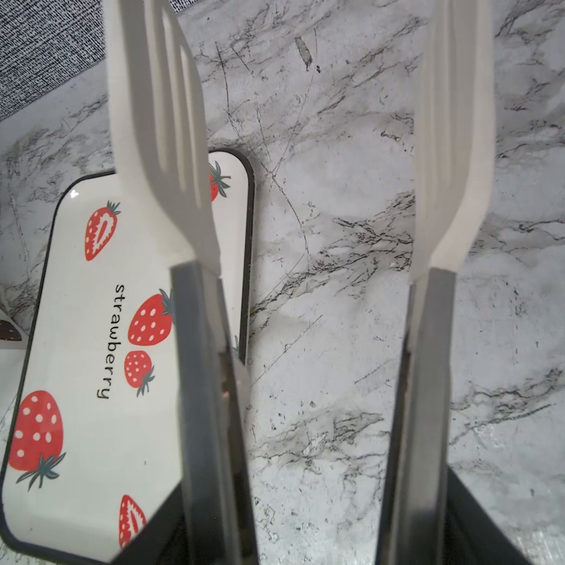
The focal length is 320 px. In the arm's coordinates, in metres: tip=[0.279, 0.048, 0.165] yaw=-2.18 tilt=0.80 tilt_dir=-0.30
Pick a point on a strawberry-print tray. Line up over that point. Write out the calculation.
Strawberry-print tray: at (81, 318)
Going straight down, the gripper lands at: (394, 409)
Offset right in the image ≈ -0.334 m
Offset up in the image ≈ 0.074 m
Image right, in the arm's axes = (cos(yaw), sin(yaw)) = (cos(-2.18), sin(-2.18)) = (-0.572, -0.820)
Image up, in the arm's axes = (-sin(yaw), cos(yaw)) = (0.820, -0.572)
Move = offset right × image right + offset up × image up = -0.334 × (-0.572, -0.820) + 0.074 × (0.820, -0.572) = (0.252, 0.232) m
New position = tip + move = (0.279, 0.048) + (0.252, 0.232) = (0.531, 0.280) m
Distance to move = √(0.252² + 0.232²) = 0.343 m
Lined up before moving (within 0.02 m)? 0.343 ≥ 0.02, so no
